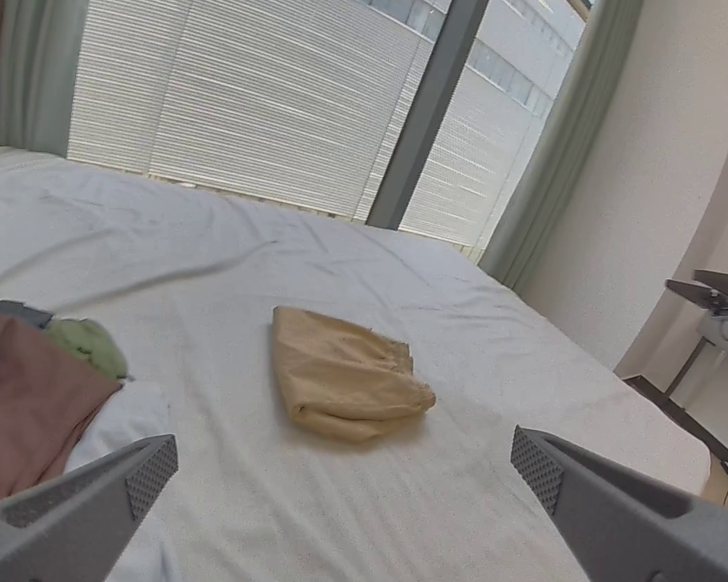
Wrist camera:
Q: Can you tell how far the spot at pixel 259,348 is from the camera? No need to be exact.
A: The spot at pixel 259,348 sits about 563 millimeters away.
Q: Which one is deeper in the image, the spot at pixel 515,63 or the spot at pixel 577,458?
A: Probably the spot at pixel 515,63.
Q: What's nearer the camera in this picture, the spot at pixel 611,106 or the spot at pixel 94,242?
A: The closer one is the spot at pixel 94,242.
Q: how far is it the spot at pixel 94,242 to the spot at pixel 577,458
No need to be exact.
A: It's about 785 millimeters.
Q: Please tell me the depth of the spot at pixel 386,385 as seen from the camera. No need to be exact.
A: It's 532 millimeters away.
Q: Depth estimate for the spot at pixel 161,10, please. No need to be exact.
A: About 876 millimeters from the camera.
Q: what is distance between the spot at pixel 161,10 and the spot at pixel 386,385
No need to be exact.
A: ~1325 millimeters
